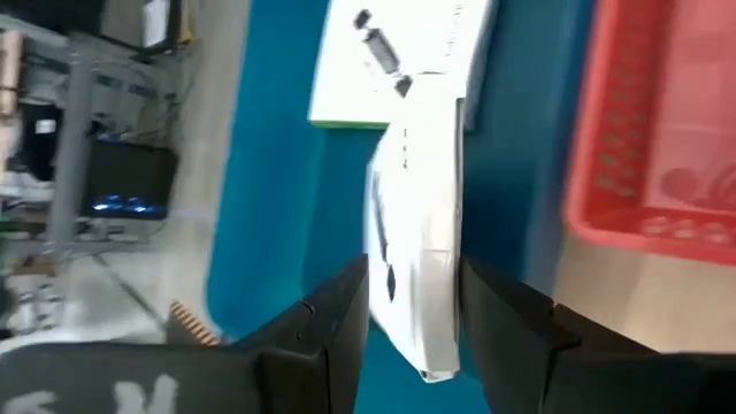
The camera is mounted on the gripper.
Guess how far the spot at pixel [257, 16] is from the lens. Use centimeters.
roughly 21.3 centimeters
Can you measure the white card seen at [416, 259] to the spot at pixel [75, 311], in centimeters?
roughly 388.0 centimeters
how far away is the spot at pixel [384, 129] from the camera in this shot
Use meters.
roughly 0.210 meters
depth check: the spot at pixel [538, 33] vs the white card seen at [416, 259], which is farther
the spot at pixel [538, 33]
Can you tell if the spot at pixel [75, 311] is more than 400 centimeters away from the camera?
no
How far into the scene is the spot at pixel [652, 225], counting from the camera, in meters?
roughly 0.105 meters
